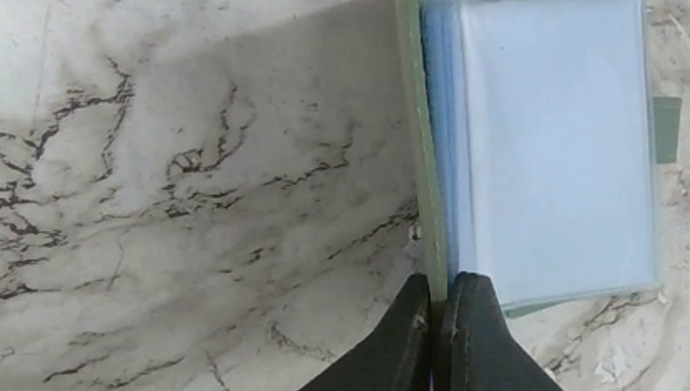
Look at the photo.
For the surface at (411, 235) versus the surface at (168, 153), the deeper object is the surface at (411, 235).
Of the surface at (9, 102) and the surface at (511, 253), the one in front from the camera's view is the surface at (9, 102).
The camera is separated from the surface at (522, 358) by 94mm.
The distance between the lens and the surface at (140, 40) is 175mm.
